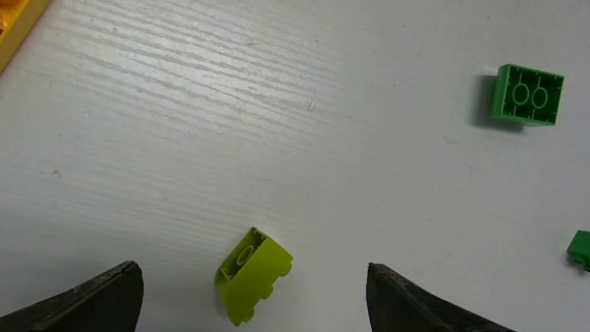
The green lego near (528, 93) has a width of 34 millimetres.
The real-world width of the small lime plastic brick near (248, 273) is close to 42 millimetres.
For the green lego near (528, 93) versus the small lime plastic brick near (248, 273), the deeper object is the green lego.
In the real scene, the green lego near (528, 93) and the small lime plastic brick near (248, 273) are separated by 212 millimetres, point to point.
